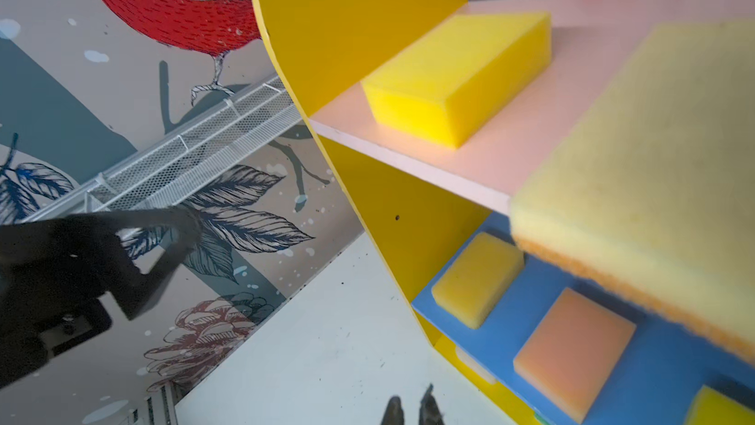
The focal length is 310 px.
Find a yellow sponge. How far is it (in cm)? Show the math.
Position in the image: (468, 290)
Edge pixels: (451, 313), (504, 241)
Span in pixels = sqrt((504 - 451)**2 + (313 - 241)**2) = 89 px
Actual span ~ 11.4 cm
Distance = focal length * actual span / span in pixels = 310 * 11.4 / 89 = 39.7 cm
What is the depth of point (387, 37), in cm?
26.5
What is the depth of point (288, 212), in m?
0.70
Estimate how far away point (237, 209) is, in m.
0.63
